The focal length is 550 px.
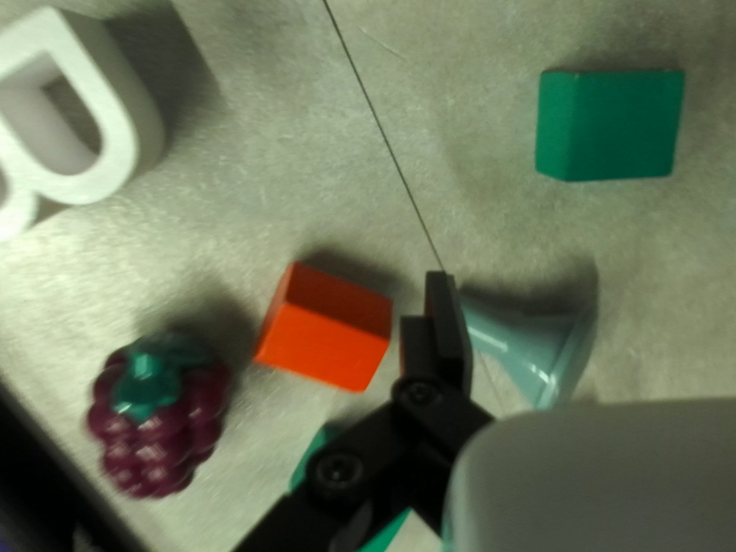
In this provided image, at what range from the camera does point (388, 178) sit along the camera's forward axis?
0.689 feet

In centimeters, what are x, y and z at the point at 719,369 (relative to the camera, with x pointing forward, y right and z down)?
(25.7, 16.8, 4.4)

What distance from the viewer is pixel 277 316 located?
0.603 feet

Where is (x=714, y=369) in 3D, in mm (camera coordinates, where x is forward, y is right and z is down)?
(257, 165, 44)

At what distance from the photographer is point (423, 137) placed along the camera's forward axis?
0.678 ft

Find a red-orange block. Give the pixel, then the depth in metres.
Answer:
(325, 327), 0.187 metres

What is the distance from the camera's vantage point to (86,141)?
0.192 metres

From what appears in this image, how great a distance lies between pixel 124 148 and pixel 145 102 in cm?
3.1

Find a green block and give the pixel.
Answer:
(608, 127)

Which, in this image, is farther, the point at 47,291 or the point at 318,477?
the point at 47,291

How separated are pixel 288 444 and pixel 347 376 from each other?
0.215 ft

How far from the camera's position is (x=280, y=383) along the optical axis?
23.1cm

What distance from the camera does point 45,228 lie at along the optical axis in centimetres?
20.1

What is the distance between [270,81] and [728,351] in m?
0.237

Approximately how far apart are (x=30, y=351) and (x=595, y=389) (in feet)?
0.785

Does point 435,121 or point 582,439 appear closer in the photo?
point 582,439

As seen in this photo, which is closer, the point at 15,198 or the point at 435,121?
the point at 15,198

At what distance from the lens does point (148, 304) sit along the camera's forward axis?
21.4 cm

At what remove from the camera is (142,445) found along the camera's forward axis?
7.16 inches
